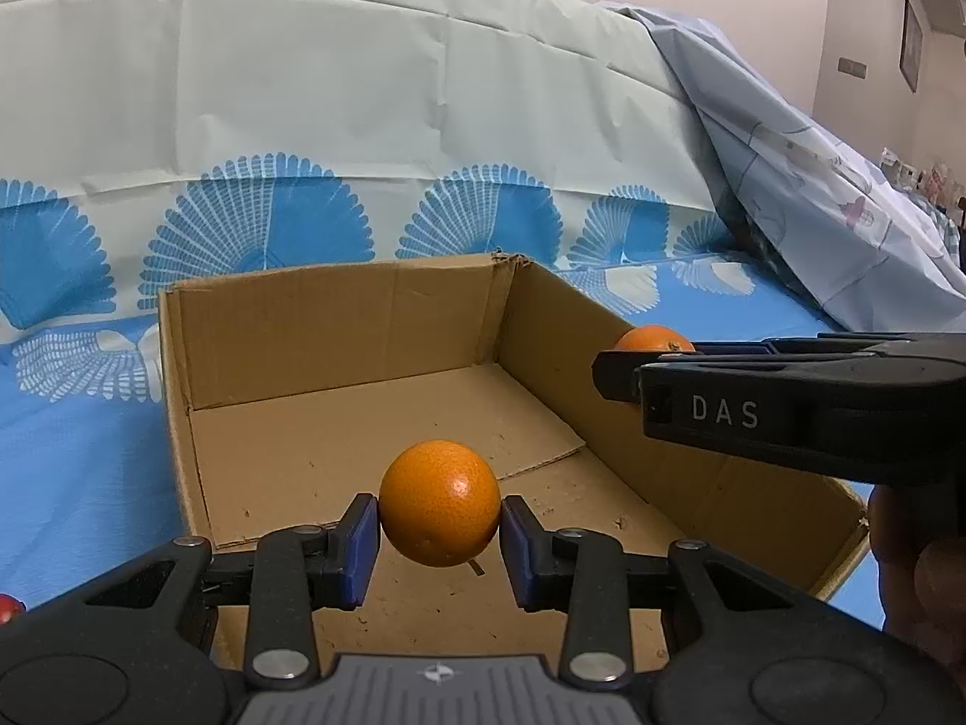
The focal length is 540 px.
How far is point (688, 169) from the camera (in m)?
0.889
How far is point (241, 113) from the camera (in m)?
0.490
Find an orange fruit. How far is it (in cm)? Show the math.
Location: (439, 502)
Endpoints: (439, 440), (439, 566)
Apparent size = 566 - 440 = 126 px
Real size ≈ 3.6 cm
Depth = focal length × real size / apparent size = 540 × 3.6 / 126 = 15.4 cm
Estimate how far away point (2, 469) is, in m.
0.310
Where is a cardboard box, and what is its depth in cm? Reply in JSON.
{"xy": [298, 378], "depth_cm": 40.3}
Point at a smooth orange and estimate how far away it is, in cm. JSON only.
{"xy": [653, 335], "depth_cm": 20.6}
